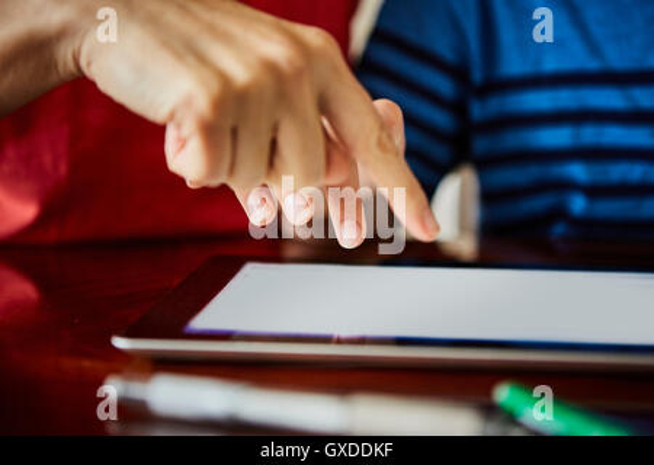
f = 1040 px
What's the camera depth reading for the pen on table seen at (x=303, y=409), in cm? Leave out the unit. 32.0
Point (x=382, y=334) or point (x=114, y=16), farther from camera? point (x=114, y=16)
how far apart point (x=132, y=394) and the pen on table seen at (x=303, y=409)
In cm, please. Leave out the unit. 5.5
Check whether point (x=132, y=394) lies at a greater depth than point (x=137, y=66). No
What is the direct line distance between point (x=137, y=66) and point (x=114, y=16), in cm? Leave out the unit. 2.8
